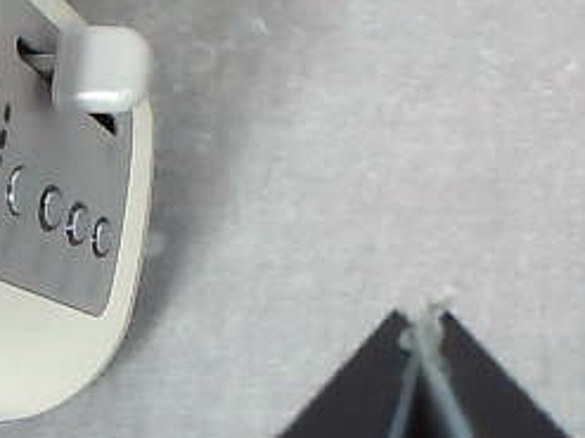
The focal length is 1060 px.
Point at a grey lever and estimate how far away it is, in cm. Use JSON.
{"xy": [100, 65], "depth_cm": 31.2}
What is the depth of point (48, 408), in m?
0.390
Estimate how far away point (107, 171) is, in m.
0.373
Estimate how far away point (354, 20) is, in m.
0.457
